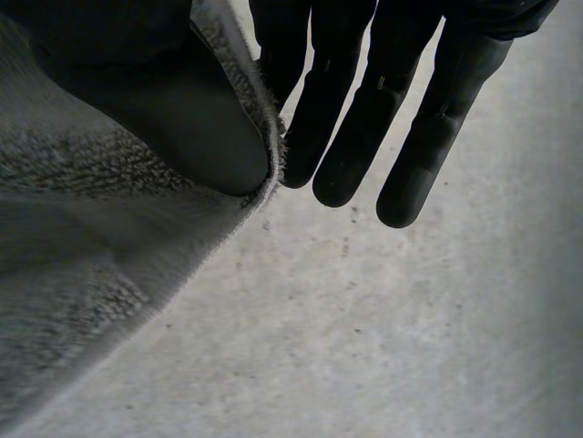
Question: Distance from point (313, 373) to point (485, 124) (millimeters)?
Answer: 687

Question: Tell me the distance from the viewpoint to point (572, 334). In millimeters, please.
Answer: 1135

Question: Work out how far point (338, 210) is from the camera's viewpoint. In millimeters, please.
Answer: 681

Question: From the viewpoint of this shot, is point (248, 423) under 400 mm away?
Answer: No

Question: Give the range difference of point (532, 89) relative to point (313, 373). In millimeters, please.
Answer: 219

